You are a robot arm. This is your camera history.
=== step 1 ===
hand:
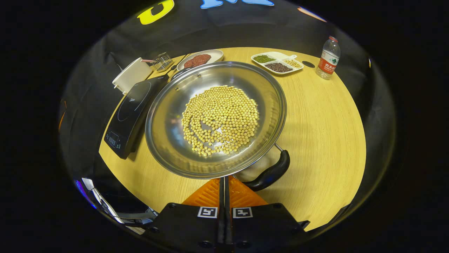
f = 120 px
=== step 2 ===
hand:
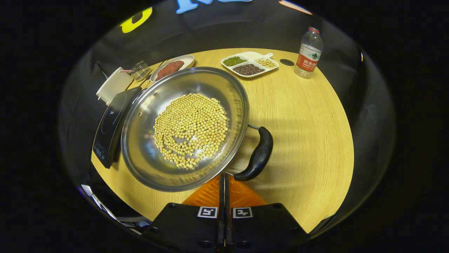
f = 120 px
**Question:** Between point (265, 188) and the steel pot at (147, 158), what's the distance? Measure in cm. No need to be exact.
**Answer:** About 23 cm

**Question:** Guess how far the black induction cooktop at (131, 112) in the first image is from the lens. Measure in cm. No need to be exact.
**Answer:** About 27 cm

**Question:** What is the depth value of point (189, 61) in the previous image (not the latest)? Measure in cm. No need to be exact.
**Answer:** About 39 cm

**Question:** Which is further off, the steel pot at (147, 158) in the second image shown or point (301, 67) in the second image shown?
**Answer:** Point (301, 67) in the second image shown

